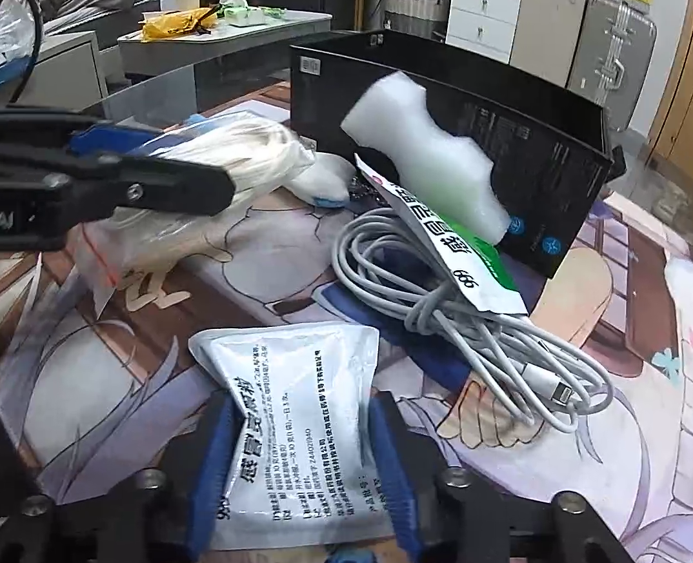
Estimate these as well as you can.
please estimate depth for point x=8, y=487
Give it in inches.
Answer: 3.4 in
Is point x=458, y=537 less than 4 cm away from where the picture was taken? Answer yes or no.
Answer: No
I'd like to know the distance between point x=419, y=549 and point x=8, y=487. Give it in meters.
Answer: 0.138 m
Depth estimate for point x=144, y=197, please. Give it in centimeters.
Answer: 11.4 cm
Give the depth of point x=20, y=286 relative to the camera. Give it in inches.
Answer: 6.0 in
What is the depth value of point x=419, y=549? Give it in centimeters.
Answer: 6.2 cm
